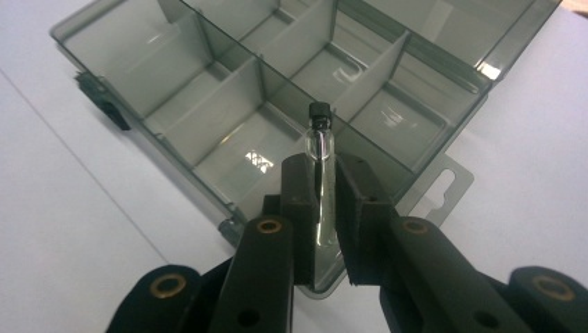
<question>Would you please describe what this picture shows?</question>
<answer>A black robotic gripper holds a small clear vial with a black cap in front of an open, translucent grey compartment box on a white surface.</answer>
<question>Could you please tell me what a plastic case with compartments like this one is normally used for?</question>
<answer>Storing and sorting small items</answer>
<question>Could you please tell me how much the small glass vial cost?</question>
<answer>I can't tell what the vial cost from the photo.</answer>
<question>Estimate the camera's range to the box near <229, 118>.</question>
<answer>17.0 centimetres</answer>
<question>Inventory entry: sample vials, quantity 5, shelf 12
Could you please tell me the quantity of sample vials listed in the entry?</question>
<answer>5 vials</answer>
